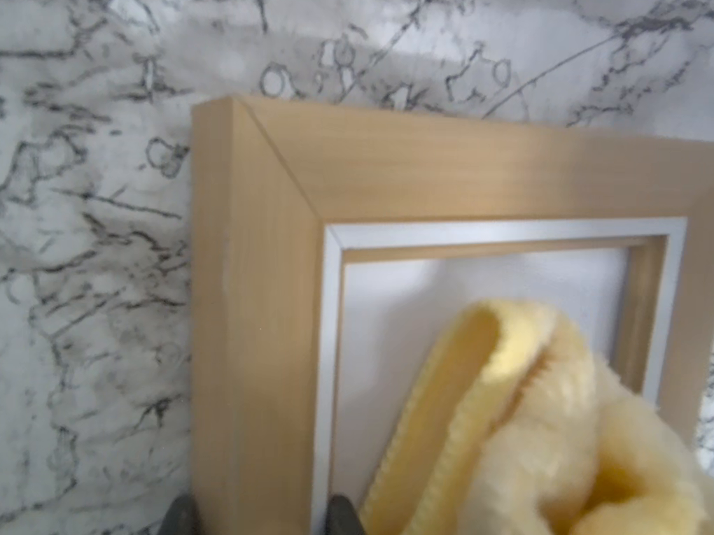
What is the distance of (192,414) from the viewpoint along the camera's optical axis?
87 mm

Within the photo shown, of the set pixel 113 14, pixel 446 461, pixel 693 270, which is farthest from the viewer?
pixel 693 270

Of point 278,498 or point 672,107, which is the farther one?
point 672,107

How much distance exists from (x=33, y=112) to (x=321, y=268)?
50mm

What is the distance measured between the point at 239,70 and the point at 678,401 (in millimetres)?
140

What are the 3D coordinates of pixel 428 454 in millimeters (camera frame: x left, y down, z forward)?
(-13, 35, 102)

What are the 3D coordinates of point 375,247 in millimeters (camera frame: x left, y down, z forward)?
(-2, -3, 82)

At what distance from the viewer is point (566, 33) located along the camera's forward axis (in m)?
0.127

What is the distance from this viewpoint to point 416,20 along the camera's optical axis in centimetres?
10.0

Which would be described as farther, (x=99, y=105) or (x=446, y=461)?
(x=446, y=461)

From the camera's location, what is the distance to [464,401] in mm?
101

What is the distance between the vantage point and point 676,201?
0.127m

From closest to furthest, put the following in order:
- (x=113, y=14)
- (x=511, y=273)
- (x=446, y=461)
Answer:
(x=113, y=14), (x=446, y=461), (x=511, y=273)

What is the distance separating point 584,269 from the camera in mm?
130

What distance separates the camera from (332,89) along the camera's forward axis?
0.092m

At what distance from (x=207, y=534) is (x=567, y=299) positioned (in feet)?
0.321

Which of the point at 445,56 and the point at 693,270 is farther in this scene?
the point at 693,270

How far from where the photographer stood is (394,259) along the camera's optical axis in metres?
0.090

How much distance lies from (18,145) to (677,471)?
0.418ft

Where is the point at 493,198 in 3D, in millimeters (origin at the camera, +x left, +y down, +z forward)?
(-23, -12, 94)

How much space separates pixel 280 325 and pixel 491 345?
0.050 m

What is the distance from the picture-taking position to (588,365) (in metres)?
0.110

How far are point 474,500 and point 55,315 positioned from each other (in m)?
0.079
